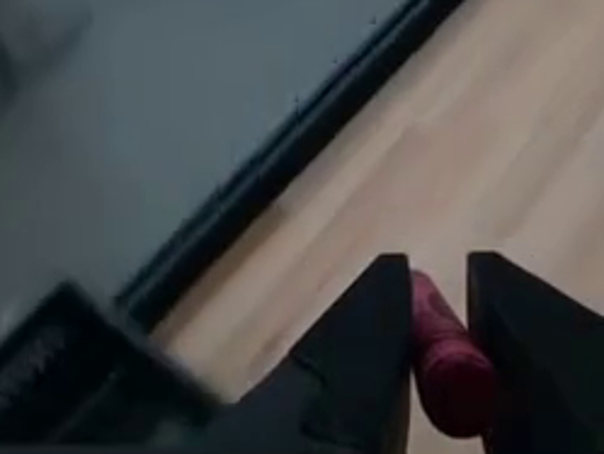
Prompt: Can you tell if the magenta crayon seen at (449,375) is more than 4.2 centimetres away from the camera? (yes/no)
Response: yes

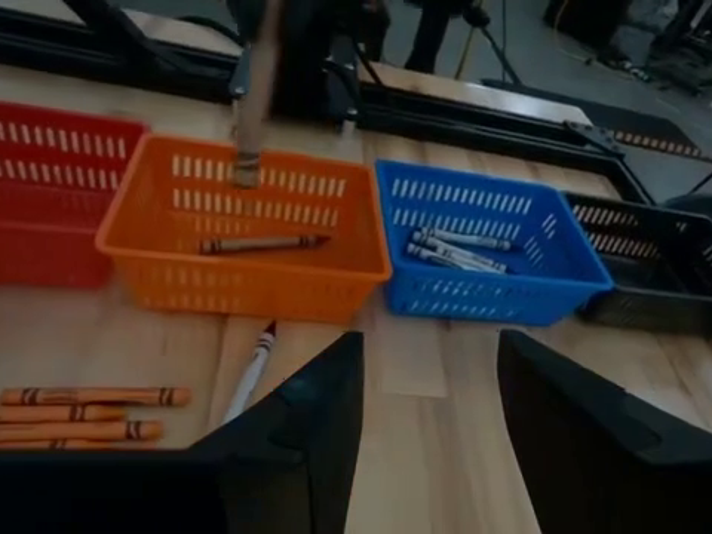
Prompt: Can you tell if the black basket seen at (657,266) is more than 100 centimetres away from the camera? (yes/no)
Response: no

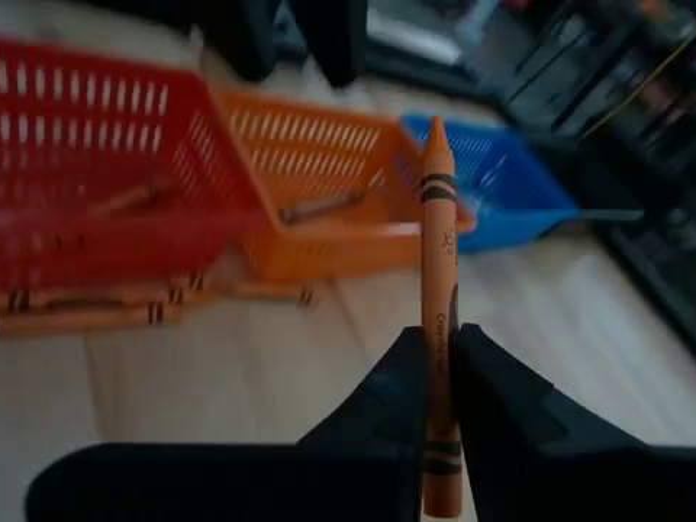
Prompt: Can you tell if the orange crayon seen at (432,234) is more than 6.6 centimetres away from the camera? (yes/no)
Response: yes

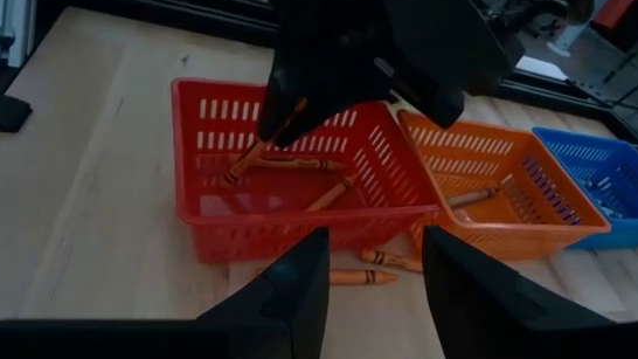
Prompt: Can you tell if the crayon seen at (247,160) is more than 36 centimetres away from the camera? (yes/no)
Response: no

